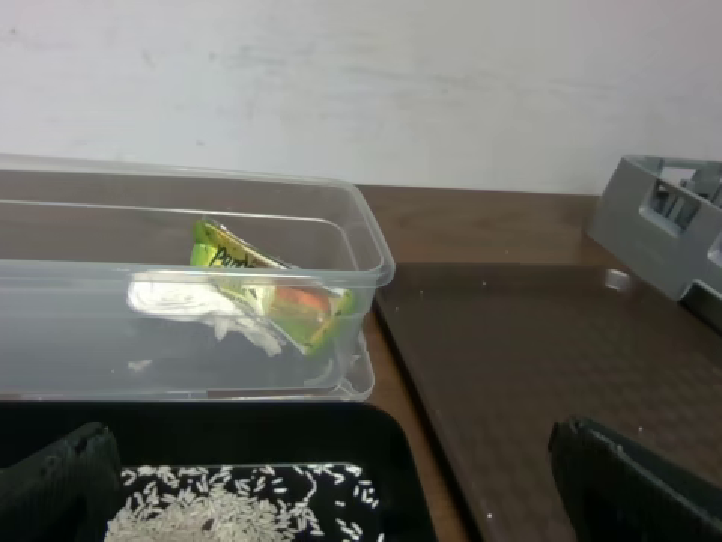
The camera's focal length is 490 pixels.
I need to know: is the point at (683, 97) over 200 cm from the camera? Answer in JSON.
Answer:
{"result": false}
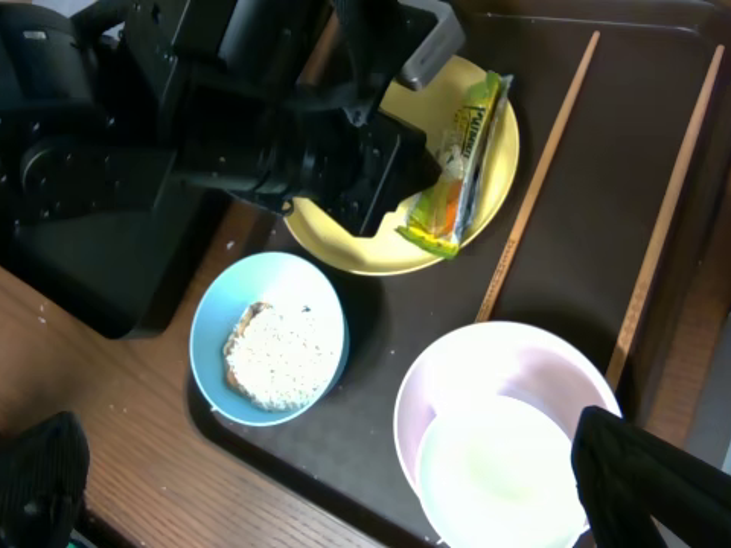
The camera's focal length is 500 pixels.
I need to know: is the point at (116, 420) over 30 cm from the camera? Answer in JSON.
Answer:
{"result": true}
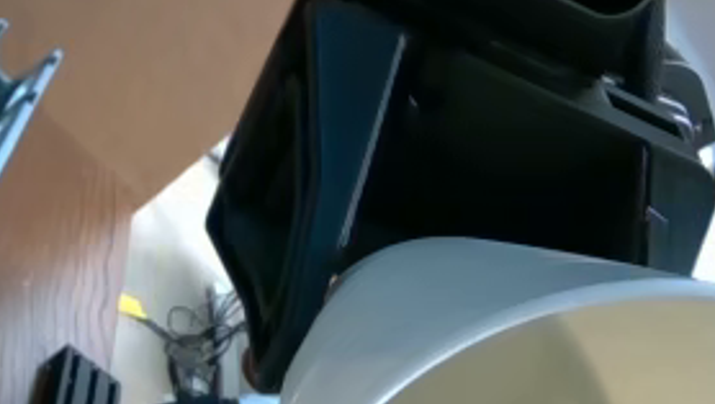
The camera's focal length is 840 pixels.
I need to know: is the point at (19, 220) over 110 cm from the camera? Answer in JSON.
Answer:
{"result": false}
